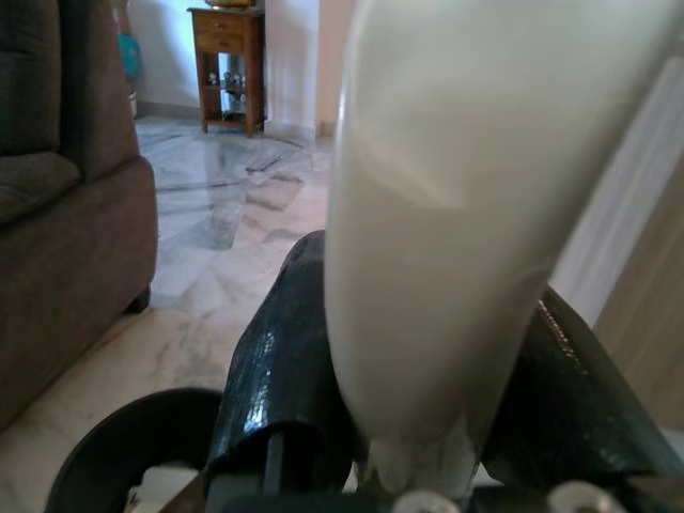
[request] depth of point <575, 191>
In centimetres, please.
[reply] Roughly 6.8cm.
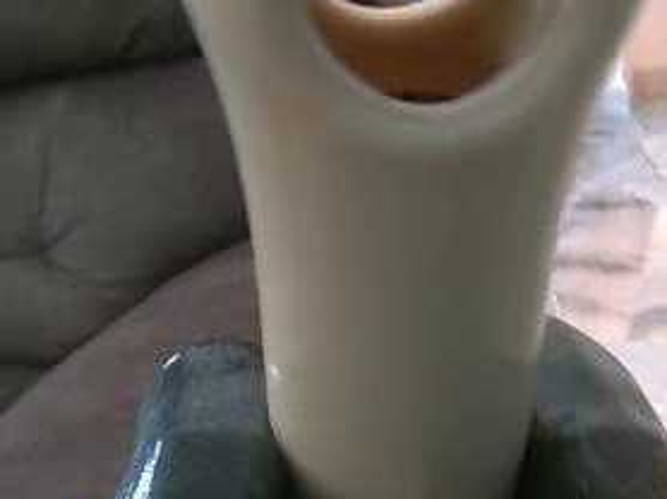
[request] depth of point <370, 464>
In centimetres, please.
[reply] Roughly 7.1cm.
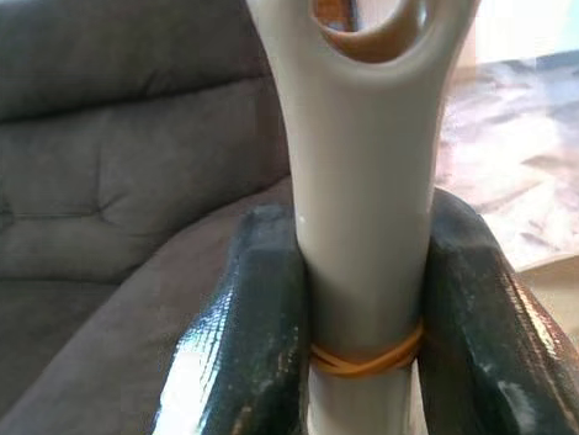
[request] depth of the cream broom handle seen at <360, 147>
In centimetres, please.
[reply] Roughly 6.1cm.
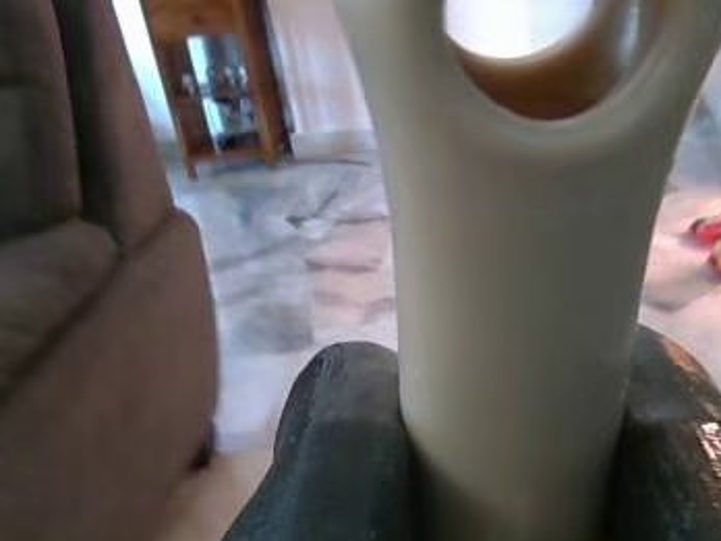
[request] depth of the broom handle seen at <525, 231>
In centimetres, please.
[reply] Roughly 6.0cm.
